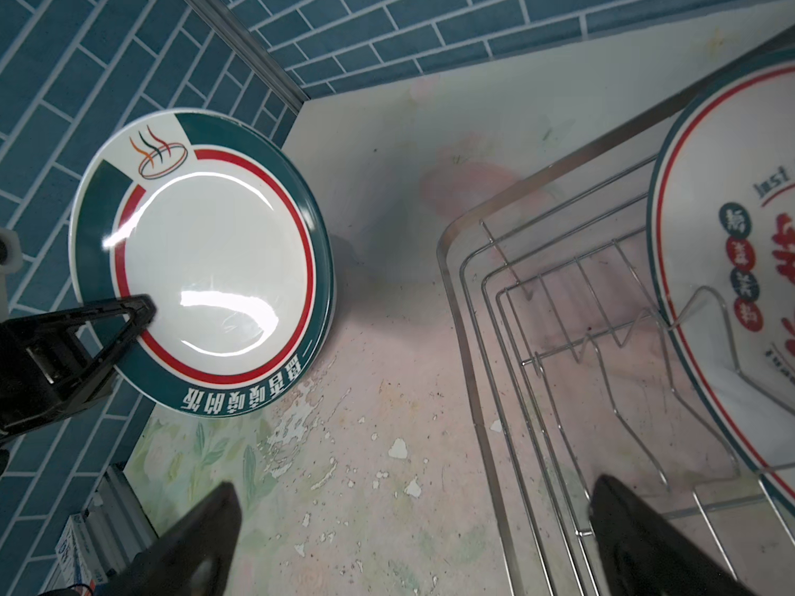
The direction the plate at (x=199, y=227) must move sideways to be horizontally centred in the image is right.
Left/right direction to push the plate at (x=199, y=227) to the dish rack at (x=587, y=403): right.
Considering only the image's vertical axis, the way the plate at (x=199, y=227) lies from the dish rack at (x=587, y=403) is up.
